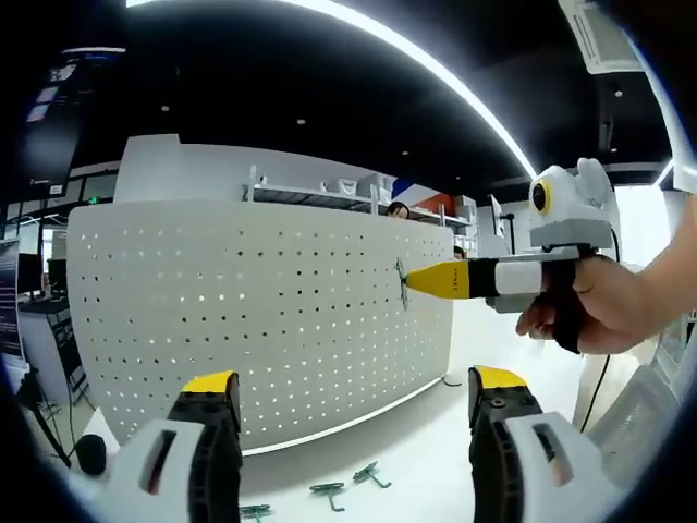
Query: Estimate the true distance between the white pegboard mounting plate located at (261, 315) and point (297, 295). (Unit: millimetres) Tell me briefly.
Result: About 55 mm apart.
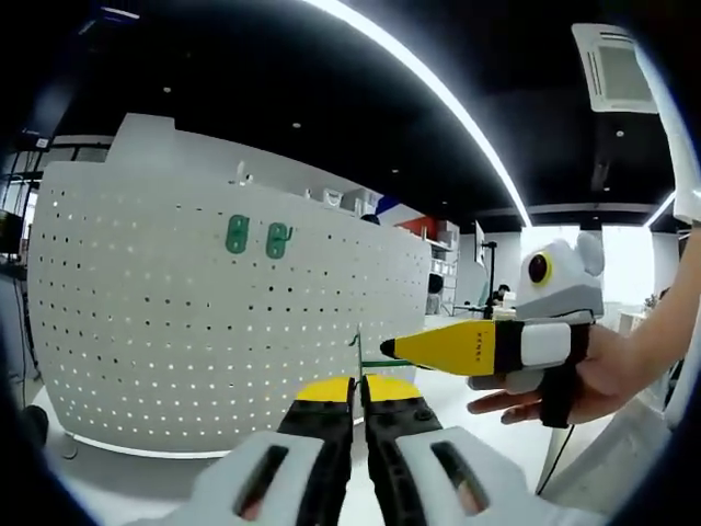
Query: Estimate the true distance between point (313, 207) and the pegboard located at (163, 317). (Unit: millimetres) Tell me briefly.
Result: About 236 mm apart.
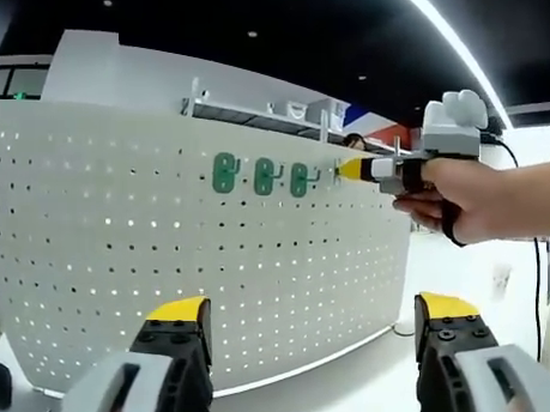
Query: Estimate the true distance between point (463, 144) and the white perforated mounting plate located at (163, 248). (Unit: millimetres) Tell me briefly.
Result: About 327 mm apart.
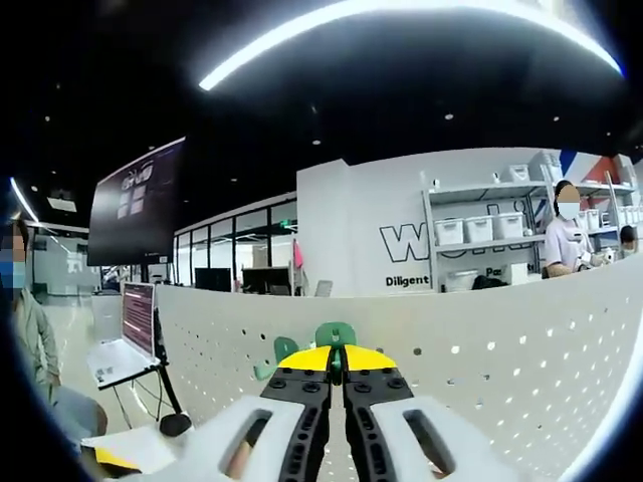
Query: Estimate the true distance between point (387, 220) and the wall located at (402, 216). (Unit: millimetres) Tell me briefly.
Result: About 198 mm apart.
